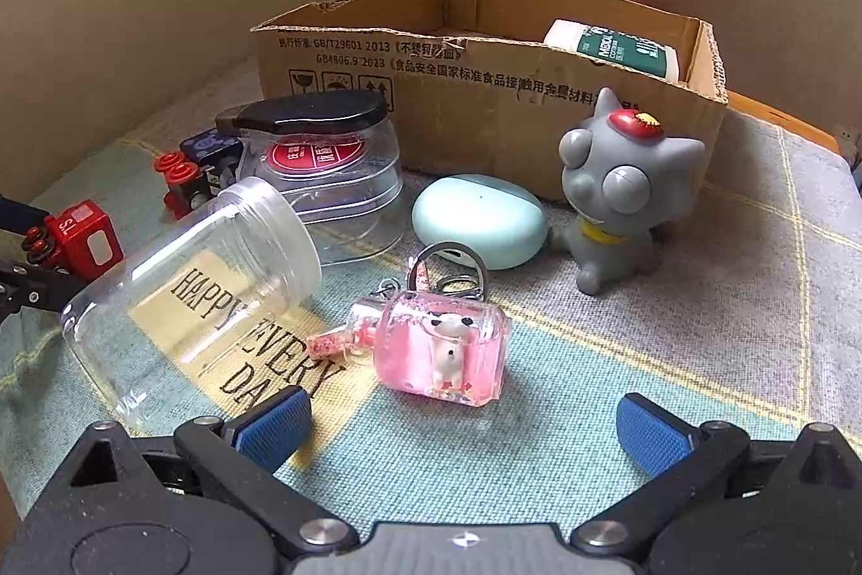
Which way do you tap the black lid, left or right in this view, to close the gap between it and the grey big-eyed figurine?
Right.
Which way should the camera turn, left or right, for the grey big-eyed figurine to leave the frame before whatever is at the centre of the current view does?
Left.
